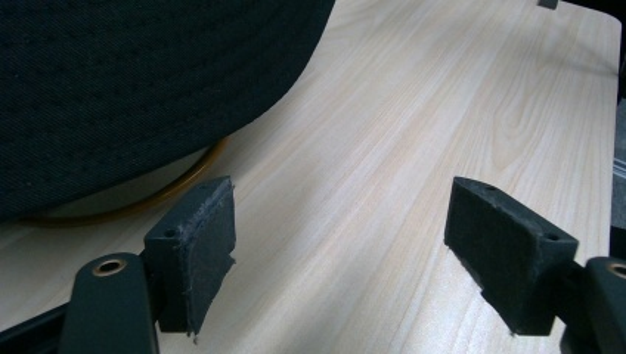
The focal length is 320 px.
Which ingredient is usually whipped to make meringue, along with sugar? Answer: Egg whites.
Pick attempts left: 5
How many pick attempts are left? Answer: There are 5 pick attempts left.
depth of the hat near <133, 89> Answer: 10.2 cm.
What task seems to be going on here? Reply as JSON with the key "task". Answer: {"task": "picking up or placing a hat on a table"}
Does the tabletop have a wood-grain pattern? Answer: Yes, it does.
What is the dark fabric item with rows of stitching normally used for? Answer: It looks like a hat, which is worn on the head to give shade.
